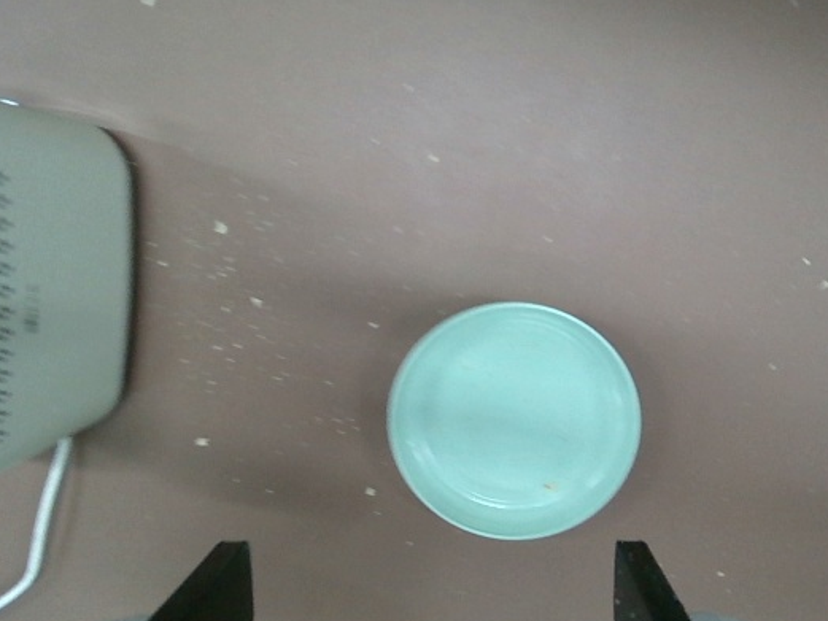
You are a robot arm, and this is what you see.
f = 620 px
Along the camera's viewing axis, the mint-green plate seen at (517, 416) is 50.9cm out.
The mint-green plate seen at (517, 416) has a width of 20.0cm.
